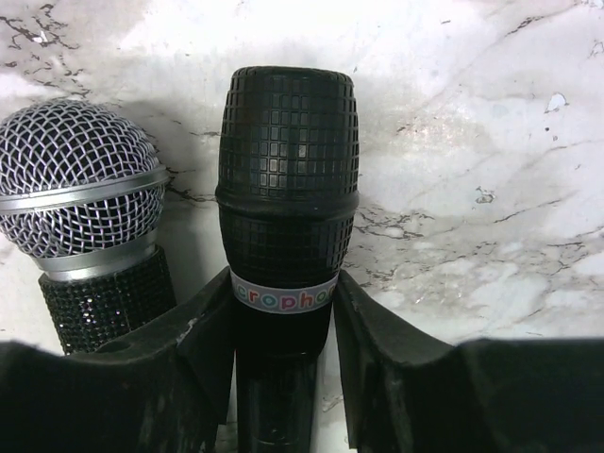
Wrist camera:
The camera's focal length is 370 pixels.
How much left-right adjustment before the fingers are lined up with the silver-headed microphone?
5.2 cm left
